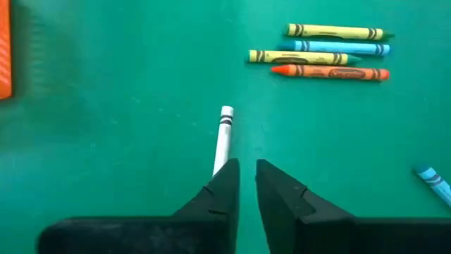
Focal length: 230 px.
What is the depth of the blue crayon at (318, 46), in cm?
18.4
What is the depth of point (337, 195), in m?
0.162
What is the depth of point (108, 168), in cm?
15.6
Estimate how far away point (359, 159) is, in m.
0.168
